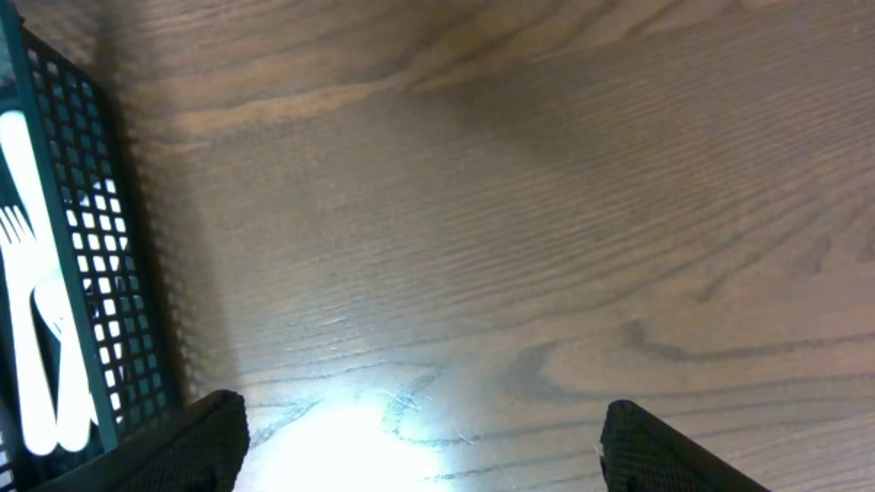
end effector to the white fork at pixel 19,245 axial (inches): 8
hand-cam up/down offset from the gripper axis to the black basket at pixel 19,77 (inches; count up as positive): 2
the white fork at pixel 19,245 horizontal offset from tool tip (inches; count right as positive): -10
the black basket at pixel 19,77 side relative to gripper (left/right): left
fingertip advance needed to reach the black basket at pixel 19,77 (inches): 7
